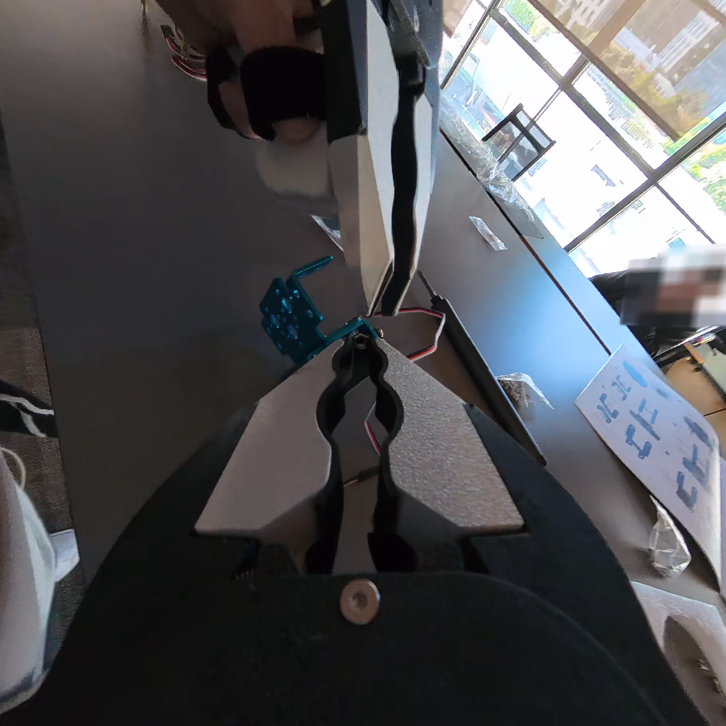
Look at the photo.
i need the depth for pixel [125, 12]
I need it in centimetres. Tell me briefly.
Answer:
Pixel [125, 12] lies at roughly 29.6 centimetres from the camera.
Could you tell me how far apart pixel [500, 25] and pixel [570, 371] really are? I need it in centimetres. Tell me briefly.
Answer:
The distance of pixel [500, 25] from pixel [570, 371] is about 464.1 centimetres.
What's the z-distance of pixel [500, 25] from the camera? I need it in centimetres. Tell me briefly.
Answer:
In camera coordinates, pixel [500, 25] has a depth of 337.3 centimetres.
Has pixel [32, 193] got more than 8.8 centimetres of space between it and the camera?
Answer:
yes
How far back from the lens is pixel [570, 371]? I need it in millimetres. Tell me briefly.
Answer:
The camera sees pixel [570, 371] at a depth of 380 millimetres.
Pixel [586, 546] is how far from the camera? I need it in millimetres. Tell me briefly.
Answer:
Pixel [586, 546] has a depth from the camera of 60 millimetres.
